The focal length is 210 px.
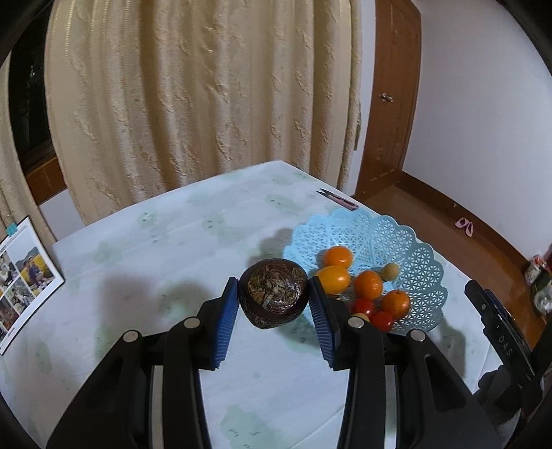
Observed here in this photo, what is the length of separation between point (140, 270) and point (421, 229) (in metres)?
2.019

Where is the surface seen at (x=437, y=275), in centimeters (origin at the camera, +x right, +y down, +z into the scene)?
(21.4, 6.2, 21.0)

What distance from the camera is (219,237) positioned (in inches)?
13.42

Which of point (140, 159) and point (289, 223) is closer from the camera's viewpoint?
point (289, 223)

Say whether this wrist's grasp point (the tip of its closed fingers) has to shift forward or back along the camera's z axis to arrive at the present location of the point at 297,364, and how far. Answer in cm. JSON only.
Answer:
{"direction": "forward", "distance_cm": 5.8}

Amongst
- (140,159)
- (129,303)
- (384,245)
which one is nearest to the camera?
(129,303)

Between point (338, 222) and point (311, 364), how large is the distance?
0.202 meters

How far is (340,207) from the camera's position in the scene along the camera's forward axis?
41.4 cm

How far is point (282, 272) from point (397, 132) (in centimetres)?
211.4

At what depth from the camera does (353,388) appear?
4.4 centimetres

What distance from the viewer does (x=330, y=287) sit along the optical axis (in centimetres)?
23.4

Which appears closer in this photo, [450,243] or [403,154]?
[450,243]

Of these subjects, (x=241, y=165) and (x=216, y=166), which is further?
(x=241, y=165)

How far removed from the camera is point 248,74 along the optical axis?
1.989 feet

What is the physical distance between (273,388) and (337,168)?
3.260 ft

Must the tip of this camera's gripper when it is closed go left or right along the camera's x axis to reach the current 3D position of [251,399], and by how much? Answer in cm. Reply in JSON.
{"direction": "left", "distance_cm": 2.2}

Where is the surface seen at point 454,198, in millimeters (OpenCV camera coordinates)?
(1956, -316, 1659)

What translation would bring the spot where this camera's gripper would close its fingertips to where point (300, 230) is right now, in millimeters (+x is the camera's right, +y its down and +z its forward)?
(36, -31, 146)

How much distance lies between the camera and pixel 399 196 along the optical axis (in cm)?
199.7

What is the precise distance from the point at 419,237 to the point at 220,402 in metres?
1.883

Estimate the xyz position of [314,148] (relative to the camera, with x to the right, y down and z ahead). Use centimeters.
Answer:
(18.6, -35.9, 90.8)

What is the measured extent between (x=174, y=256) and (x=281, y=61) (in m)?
0.695

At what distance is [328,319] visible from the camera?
0.077 meters

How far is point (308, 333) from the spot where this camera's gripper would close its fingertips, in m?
0.128

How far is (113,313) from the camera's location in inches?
8.49

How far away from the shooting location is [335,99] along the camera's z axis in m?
0.758

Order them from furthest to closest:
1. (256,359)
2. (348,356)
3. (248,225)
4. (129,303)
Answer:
(248,225)
(129,303)
(256,359)
(348,356)
